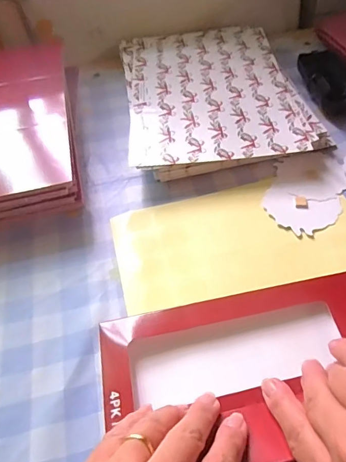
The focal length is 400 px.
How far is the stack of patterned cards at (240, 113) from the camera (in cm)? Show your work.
Opposite edges: (128, 165), (327, 131)
Real size ≈ 23.5 cm
Size in the image = √((327 − 128)² + (165 − 131)²) = 202 px
Distance = focal length × real size ÷ size in the image = 400 × 23.5 ÷ 202 = 46.5 cm
